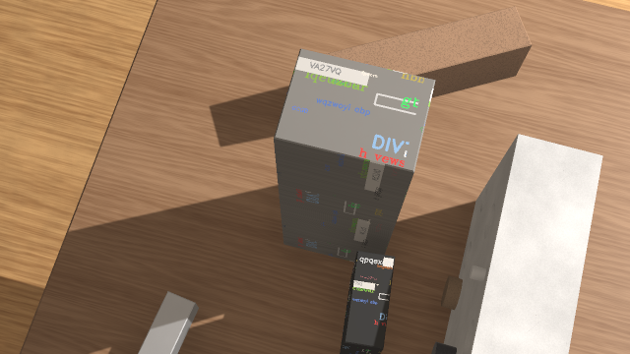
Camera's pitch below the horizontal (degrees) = 70
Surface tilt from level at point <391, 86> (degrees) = 0
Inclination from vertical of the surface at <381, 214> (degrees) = 0
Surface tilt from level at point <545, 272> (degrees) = 0
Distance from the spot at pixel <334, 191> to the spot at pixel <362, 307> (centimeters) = 9
